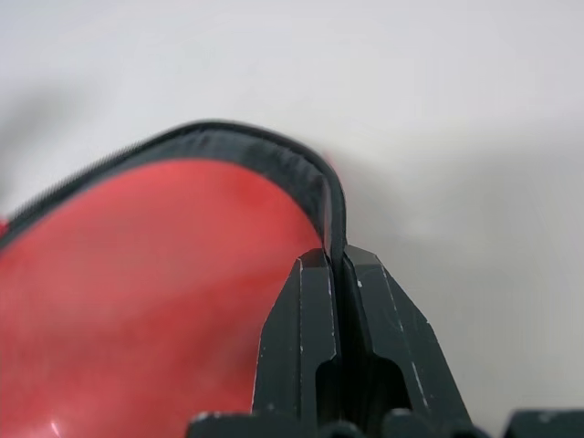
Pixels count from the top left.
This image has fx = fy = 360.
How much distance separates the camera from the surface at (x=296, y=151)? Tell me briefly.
Close to 14.6 centimeters.
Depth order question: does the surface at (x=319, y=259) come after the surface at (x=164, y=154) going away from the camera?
nope
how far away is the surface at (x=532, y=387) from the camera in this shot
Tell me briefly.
Close to 10.0 centimeters.
